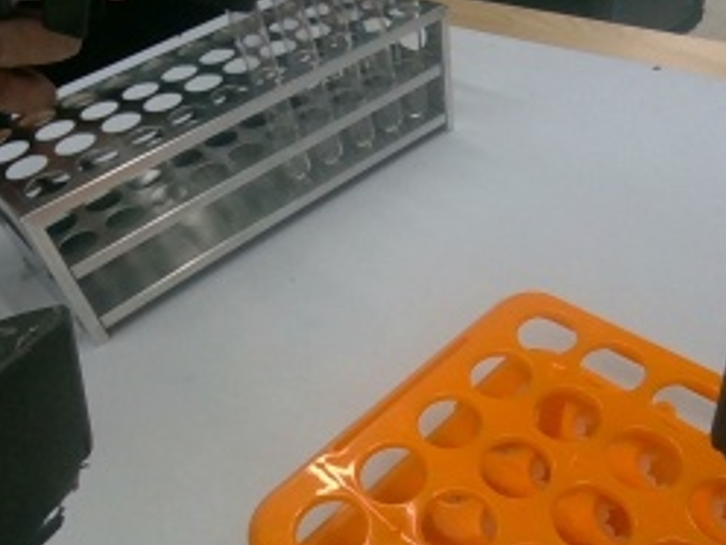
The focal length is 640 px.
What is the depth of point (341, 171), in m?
0.348
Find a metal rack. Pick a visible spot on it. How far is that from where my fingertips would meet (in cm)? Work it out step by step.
Where the fingertips would meet: at (403, 368), depth ≈ 11.2 cm
Metal rack: at (174, 159), depth ≈ 29.9 cm
Forward = object depth - fingertip depth = 29.9 - 11.2 = 18.7 cm
Right of the fingertips ≈ -9.3 cm
Down from the fingertips ≈ -8.7 cm
Straight-line distance = sqrt(forward^2 + right^2 + down^2) = sqrt(18.7^2 + (-9.3)^2 + (-8.7)^2) = 22.6 cm
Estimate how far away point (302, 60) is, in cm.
31.4
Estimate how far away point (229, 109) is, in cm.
28.7
